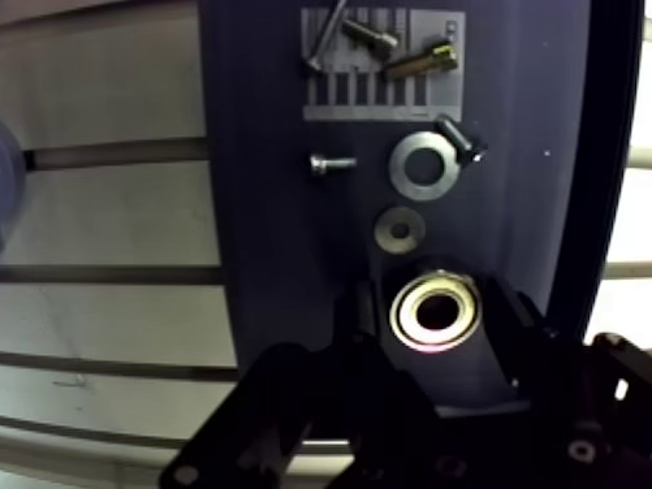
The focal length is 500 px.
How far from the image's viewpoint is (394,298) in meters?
0.174

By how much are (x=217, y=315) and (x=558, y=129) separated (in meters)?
0.146

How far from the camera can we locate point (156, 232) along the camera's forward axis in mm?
180

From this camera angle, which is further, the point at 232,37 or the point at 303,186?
the point at 303,186

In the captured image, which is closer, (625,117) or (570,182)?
(625,117)

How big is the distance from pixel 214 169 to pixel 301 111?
3.7cm

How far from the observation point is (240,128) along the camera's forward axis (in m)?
0.156

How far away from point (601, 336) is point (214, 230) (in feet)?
0.442

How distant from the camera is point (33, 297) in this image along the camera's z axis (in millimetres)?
195

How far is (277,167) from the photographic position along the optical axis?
16.2 centimetres

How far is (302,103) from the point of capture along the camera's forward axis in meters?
0.152

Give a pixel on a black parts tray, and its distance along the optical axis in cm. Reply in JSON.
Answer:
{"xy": [266, 195], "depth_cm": 16.7}

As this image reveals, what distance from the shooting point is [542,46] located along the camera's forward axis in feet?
0.461

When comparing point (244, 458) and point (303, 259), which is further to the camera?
point (303, 259)

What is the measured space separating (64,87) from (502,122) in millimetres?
152

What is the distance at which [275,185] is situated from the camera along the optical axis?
0.541 ft

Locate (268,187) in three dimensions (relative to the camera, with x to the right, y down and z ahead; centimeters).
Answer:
(-1.9, -1.9, 16.5)

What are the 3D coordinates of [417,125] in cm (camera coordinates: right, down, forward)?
(2.9, -3.8, 15.4)

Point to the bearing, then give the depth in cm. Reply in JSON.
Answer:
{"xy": [404, 312], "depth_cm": 17.4}
